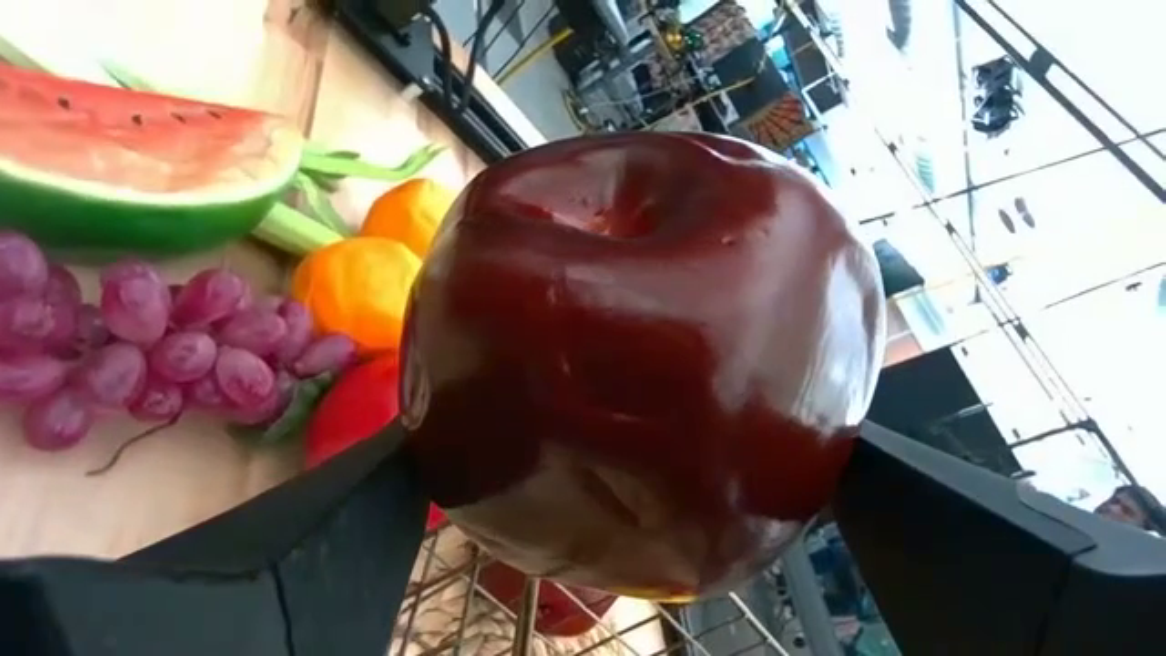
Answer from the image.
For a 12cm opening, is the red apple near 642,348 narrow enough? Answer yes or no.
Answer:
Yes.
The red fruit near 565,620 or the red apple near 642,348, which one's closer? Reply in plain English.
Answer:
the red apple
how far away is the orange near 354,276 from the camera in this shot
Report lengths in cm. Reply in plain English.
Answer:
Around 27.1cm.
